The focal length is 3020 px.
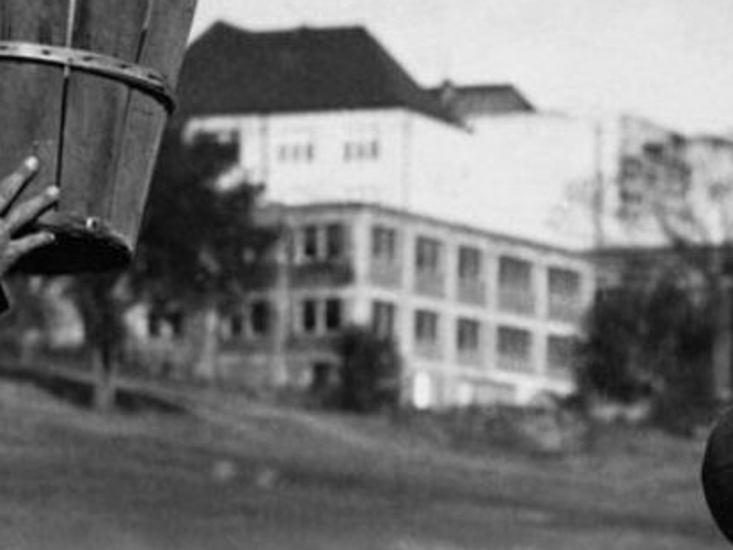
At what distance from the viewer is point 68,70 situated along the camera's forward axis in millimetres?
5308

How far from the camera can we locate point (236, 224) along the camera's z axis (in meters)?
73.8

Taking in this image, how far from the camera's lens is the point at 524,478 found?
2601 inches

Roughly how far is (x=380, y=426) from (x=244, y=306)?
4.71 meters

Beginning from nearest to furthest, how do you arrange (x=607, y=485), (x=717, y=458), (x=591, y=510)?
(x=717, y=458) < (x=591, y=510) < (x=607, y=485)

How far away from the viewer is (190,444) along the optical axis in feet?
197

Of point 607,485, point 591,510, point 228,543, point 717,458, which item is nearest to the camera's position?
point 717,458

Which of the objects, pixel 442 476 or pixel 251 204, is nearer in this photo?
pixel 442 476

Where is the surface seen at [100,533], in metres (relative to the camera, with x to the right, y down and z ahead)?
(-3.37, 3.26, 38.18)

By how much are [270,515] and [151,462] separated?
9.74m

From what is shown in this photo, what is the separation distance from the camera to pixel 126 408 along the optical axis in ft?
230

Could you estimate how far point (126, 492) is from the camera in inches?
1770

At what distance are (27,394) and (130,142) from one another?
201 ft

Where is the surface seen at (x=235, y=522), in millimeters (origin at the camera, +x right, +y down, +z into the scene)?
(-1812, 3416, 41674)

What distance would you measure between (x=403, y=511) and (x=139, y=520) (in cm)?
789

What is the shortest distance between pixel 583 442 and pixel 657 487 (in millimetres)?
11480

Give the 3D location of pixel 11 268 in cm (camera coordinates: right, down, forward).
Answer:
(-62, -1, 525)

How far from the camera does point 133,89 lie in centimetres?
541

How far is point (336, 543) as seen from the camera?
133ft

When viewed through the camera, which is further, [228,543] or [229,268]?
[229,268]

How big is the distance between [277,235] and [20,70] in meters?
71.1

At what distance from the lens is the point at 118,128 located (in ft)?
17.6

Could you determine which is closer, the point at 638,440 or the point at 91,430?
the point at 91,430
